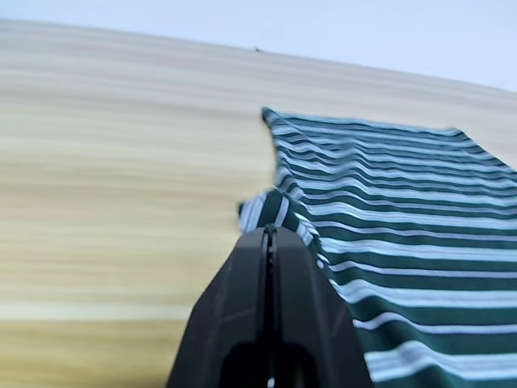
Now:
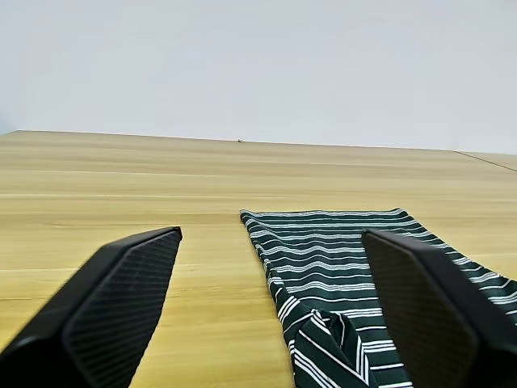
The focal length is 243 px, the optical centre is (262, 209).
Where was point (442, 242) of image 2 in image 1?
[507, 166]
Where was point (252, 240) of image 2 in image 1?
[275, 137]
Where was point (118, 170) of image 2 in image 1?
[119, 59]
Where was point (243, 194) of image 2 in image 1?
[265, 96]
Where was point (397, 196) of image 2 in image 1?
[450, 119]
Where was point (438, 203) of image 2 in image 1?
[498, 131]
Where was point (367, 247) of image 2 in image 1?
on the gripper
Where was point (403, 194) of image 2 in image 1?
[458, 118]
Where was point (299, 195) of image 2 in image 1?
[332, 105]
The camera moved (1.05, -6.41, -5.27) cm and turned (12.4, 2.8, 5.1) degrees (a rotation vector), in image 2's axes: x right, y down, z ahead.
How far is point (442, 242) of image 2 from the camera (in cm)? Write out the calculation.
In image 1: (507, 166)
Lens distortion: small
Without the rotation = (507, 166) rotated by (-12.4, -2.8, -5.1) degrees = (477, 200)
Shift in y = 200 - 242 = -42 px
Pixels from centre = 200 - 209 = -9 px
Depth = (focal length * move down - pixels from centre * move ahead) / shift = (243 * (-6.41) - (-9) * (-5.27)) / (-42) = (-1557.63 - 47.43) / (-42) = -1605.06 / (-42) = 38.2 cm
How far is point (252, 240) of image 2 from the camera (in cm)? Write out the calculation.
In image 1: (275, 137)
Lens distortion: small
Without the rotation = (275, 137) rotated by (-12.4, -2.8, -5.1) degrees = (259, 191)
Shift in y = 191 - 240 = -49 px
Pixels from centre = 191 - 209 = -18 px
Depth = (focal length * move down - pixels from centre * move ahead) / shift = (243 * (-6.41) - (-18) * (-5.27)) / (-49) = (-1557.63 - 94.86) / (-49) = -1652.49 / (-49) = 33.7 cm
